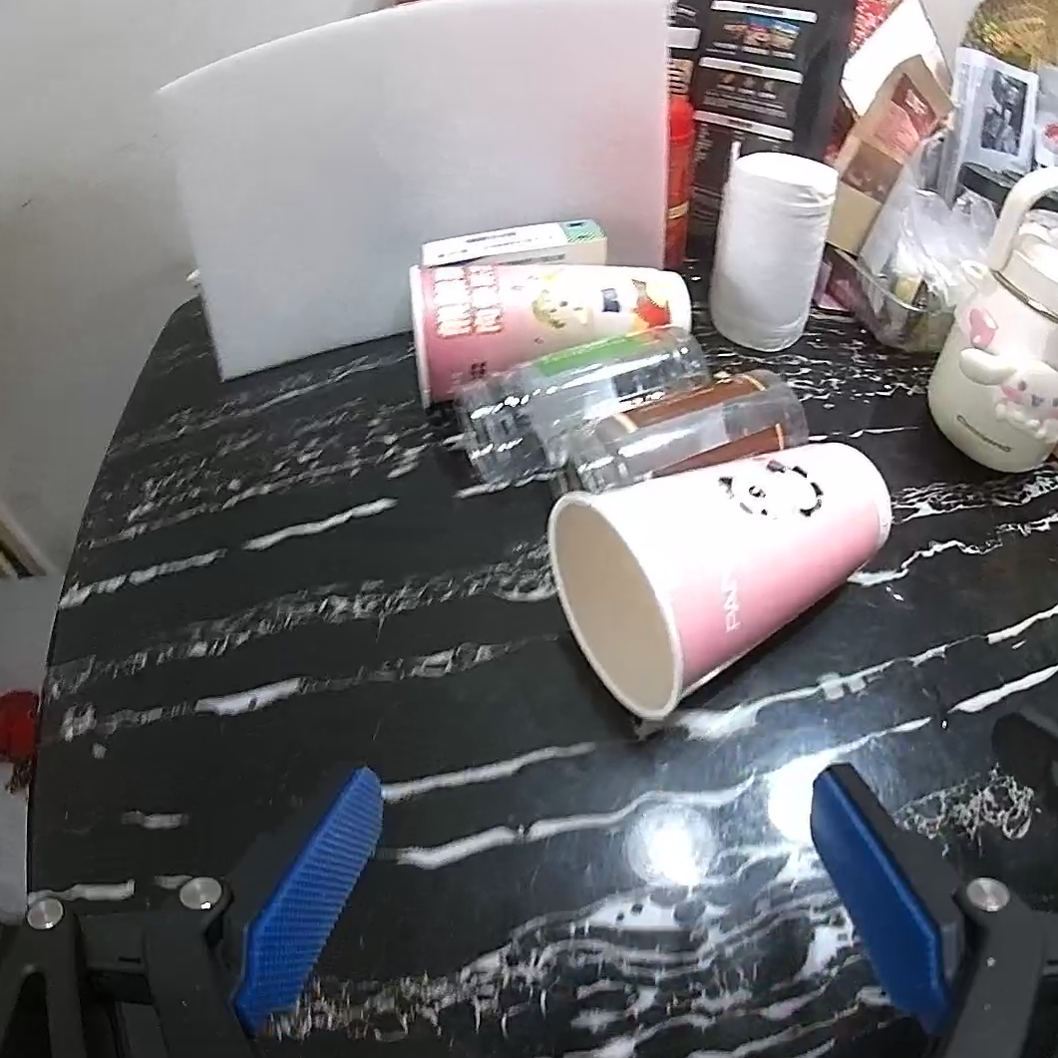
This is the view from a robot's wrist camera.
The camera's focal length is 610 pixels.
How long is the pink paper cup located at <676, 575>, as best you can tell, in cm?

14.1 centimetres

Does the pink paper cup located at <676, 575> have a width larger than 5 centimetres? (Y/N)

Y

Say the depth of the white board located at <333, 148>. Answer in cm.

30.5 centimetres

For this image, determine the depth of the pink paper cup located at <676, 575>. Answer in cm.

19.6 centimetres

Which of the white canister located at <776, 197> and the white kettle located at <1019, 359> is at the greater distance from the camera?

the white canister

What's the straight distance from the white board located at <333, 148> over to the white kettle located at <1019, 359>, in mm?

448 millimetres

